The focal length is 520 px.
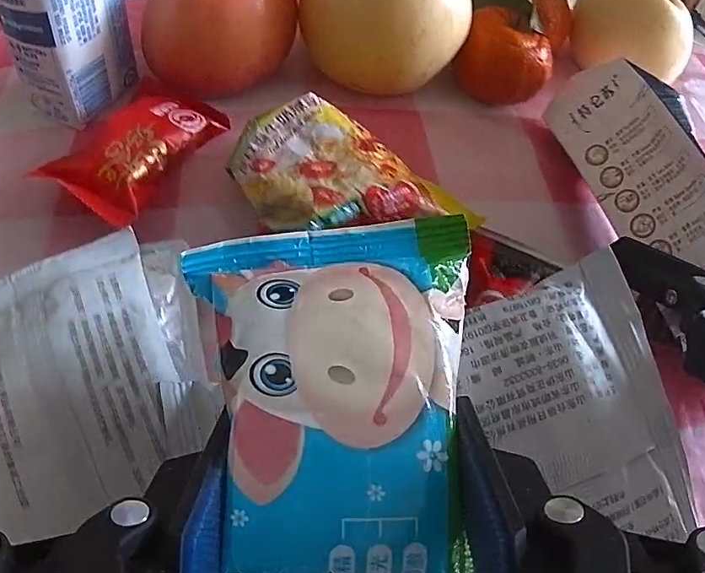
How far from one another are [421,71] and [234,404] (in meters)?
0.181

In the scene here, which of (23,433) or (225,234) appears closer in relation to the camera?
(23,433)

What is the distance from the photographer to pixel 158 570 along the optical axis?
0.215 feet

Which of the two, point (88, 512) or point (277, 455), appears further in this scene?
point (88, 512)

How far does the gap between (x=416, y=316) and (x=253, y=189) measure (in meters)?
0.083

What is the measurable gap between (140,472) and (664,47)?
1.053 feet

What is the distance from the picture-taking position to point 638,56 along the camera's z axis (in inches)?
9.60

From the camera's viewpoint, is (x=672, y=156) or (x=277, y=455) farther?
(x=672, y=156)

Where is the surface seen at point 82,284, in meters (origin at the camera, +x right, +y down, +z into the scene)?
(-0.085, 0.000, 0.149)

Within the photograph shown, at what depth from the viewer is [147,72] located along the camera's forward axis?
232mm

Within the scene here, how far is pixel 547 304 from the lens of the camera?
0.139 m

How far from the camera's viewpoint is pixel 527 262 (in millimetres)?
189

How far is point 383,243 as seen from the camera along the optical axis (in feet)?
0.429

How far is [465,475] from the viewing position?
94mm

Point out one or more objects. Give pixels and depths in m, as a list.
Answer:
- blue cartoon-cow wet-wipe packet (335, 408): 0.101 m
- red packet (132, 147): 0.181 m
- red apple (221, 16): 0.188 m
- yellow snack packet (326, 172): 0.172 m

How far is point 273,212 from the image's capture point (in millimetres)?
169

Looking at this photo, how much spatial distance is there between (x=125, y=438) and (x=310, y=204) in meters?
0.093

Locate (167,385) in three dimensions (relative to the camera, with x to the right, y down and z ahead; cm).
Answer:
(-5.4, 2.9, 14.3)
